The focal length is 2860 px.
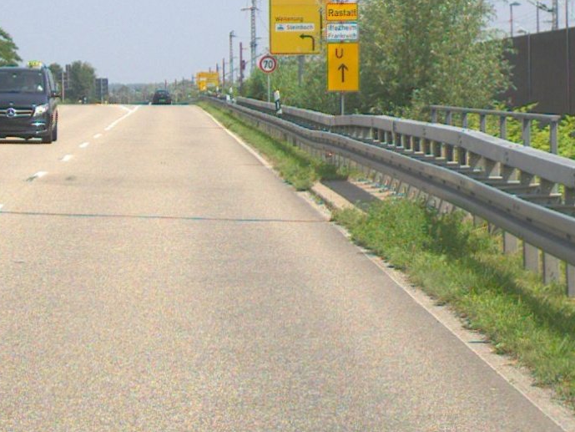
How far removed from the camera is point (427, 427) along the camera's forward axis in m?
12.9

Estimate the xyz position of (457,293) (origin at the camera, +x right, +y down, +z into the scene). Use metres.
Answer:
(1.20, 0.54, 20.26)

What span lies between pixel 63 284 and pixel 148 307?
2.43m

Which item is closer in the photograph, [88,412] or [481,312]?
[88,412]

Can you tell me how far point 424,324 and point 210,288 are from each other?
3.36 m

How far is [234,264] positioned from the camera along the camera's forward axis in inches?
957

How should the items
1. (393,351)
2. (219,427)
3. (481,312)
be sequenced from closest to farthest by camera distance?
(219,427) < (393,351) < (481,312)

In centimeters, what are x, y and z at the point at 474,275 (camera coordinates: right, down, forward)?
(136, 43, 2088)

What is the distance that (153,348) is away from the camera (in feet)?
54.6

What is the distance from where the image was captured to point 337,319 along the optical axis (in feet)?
61.6

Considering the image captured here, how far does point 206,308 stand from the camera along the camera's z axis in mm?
19556

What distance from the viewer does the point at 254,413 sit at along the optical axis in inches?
536

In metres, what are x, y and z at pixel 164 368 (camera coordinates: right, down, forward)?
(-0.66, 0.82, 15.48)

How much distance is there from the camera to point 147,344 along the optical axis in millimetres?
16917

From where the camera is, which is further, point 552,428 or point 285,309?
point 285,309

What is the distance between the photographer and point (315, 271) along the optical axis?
23.7 metres

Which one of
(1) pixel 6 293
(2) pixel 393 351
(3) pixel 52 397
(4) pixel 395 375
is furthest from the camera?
(1) pixel 6 293

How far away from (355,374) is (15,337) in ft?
9.28

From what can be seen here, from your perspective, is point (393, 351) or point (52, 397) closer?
point (52, 397)

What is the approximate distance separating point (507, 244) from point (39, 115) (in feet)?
149

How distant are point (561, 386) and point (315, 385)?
49.8 inches

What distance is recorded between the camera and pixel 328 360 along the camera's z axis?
632 inches

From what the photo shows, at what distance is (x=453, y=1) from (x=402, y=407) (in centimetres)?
5284
